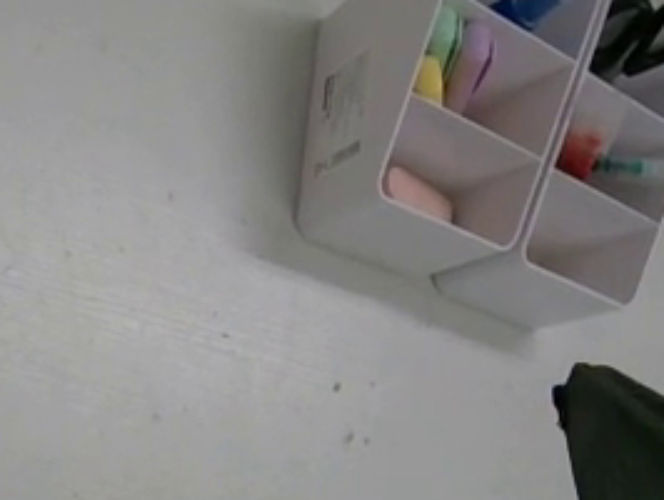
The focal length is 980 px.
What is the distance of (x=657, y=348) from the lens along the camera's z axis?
68.7 centimetres

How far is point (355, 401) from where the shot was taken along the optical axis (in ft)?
1.687

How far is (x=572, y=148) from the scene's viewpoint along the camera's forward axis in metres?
0.546

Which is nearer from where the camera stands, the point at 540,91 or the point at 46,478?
the point at 46,478

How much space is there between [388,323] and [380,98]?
129 millimetres

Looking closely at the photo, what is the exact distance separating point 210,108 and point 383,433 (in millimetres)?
193

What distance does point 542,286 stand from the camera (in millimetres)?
538

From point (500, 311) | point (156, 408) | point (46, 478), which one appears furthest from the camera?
point (500, 311)

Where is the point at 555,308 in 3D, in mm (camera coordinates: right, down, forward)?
(129, 34, 568)

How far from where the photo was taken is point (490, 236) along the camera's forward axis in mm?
526

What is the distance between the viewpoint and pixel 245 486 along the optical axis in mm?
461

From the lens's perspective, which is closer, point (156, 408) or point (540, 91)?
point (156, 408)

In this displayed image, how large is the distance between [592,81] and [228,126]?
194mm

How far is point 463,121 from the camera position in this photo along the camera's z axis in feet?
1.594

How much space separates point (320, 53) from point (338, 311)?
5.81 inches

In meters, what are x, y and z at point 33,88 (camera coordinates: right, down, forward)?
(-0.138, -0.074, 0.450)

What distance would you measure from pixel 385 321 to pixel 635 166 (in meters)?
0.171

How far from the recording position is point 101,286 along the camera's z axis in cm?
44.3

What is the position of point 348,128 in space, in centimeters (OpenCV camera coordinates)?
(0.8, -6.2, 50.3)

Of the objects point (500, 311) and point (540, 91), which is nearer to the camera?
point (540, 91)

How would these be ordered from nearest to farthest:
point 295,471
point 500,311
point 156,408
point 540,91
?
1. point 156,408
2. point 295,471
3. point 540,91
4. point 500,311

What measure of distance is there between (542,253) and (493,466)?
13.4cm

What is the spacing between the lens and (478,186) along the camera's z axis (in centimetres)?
54.0
